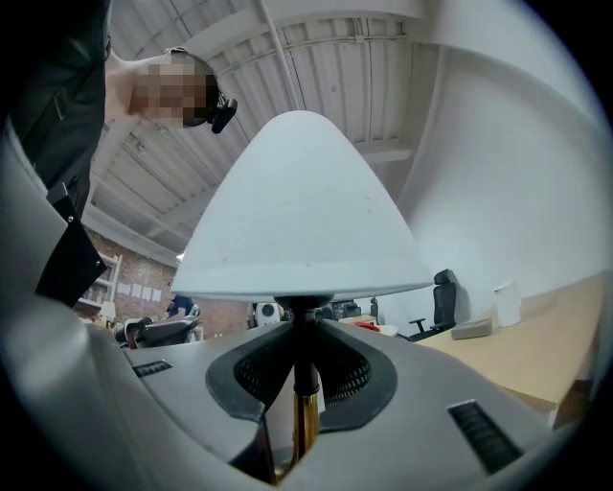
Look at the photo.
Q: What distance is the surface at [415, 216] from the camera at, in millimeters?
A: about 2119 mm
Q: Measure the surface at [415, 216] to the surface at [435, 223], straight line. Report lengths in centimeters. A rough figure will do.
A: about 50 cm
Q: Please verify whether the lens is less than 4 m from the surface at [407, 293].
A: yes
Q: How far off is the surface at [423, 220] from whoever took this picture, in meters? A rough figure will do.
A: about 1.91 m
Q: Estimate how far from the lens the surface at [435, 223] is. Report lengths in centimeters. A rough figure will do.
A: about 166 cm
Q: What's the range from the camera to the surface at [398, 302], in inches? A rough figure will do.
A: about 134 in
